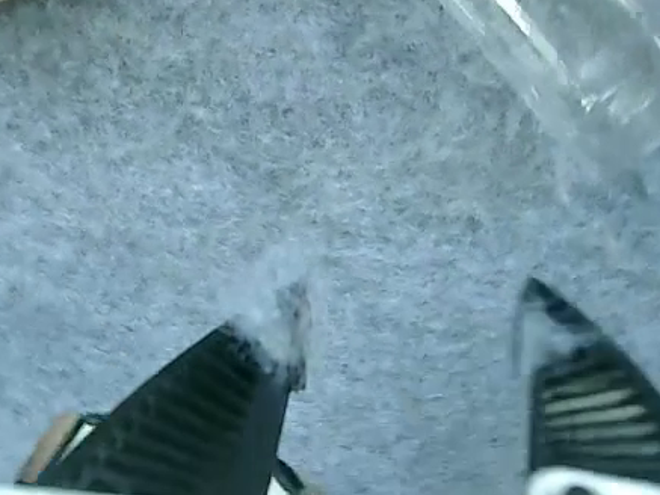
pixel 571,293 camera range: 226 millimeters
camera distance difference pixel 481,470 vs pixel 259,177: 57 millimeters
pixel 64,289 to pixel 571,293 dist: 172 millimeters
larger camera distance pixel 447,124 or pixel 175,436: pixel 447,124
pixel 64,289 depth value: 239 millimeters
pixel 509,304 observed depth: 230 millimeters
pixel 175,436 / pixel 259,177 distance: 126 millimeters
